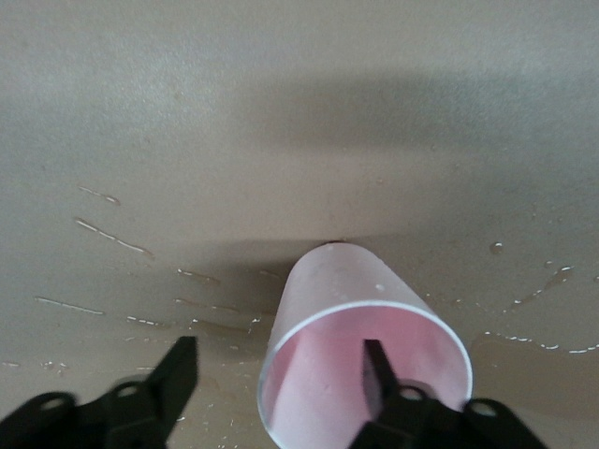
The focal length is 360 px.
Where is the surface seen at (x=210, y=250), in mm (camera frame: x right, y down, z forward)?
(-50, 12, 197)

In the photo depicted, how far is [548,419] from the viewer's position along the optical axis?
0.811 feet

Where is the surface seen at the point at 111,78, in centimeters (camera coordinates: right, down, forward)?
(-8.9, -7.0, 16.7)

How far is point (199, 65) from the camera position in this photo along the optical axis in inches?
6.57

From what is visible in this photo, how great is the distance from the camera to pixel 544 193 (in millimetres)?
193

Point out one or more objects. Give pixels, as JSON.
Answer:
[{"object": "pink cup", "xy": [360, 351]}]

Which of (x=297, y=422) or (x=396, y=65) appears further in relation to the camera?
(x=396, y=65)

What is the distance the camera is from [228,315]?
21.2 centimetres

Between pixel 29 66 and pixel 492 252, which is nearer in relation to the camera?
pixel 29 66

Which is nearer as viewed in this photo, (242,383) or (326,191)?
(326,191)

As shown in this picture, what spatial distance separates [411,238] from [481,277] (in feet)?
0.17

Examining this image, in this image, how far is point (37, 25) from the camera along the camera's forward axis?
0.524ft

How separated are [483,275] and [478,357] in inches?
2.30

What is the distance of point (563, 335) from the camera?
0.22 m

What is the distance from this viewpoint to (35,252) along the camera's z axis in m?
0.20

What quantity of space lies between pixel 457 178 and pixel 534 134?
4.3 cm

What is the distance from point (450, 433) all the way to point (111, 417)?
9.3 cm

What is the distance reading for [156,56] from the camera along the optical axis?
0.17 meters
